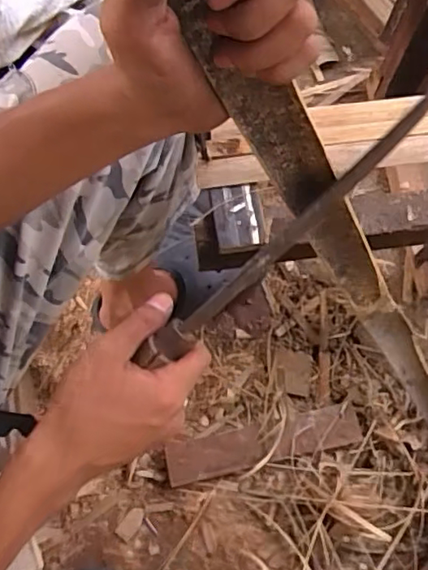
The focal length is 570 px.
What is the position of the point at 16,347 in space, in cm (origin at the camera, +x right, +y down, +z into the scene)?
(-18.0, 5.5, 53.0)

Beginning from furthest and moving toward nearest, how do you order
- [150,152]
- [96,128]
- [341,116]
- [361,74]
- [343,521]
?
[361,74]
[343,521]
[341,116]
[150,152]
[96,128]

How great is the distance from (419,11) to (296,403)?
0.61 m

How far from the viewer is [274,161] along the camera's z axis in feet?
1.13

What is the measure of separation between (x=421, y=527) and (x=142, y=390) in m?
0.62

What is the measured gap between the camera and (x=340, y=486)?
2.574 ft

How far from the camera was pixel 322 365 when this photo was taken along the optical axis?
2.922ft

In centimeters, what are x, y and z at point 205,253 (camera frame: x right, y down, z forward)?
(-0.9, -3.4, 58.6)

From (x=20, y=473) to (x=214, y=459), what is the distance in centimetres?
48.2

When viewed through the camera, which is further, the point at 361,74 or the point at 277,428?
the point at 361,74

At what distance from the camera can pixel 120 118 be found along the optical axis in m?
0.30

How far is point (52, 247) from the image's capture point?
491 mm

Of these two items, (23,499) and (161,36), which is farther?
(23,499)

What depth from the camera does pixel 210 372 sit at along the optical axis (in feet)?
2.96

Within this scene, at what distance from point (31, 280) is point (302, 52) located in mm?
332

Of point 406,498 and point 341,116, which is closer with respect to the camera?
point 341,116

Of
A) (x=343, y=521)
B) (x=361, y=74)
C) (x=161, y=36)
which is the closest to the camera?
(x=161, y=36)

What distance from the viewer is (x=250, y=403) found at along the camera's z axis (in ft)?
2.88

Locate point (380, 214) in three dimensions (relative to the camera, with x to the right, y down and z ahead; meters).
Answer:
(0.172, -0.075, 0.582)

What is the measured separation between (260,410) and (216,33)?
0.69 m

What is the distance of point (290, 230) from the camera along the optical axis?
364 mm

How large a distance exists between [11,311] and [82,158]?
20.9cm

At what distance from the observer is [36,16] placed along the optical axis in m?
0.89
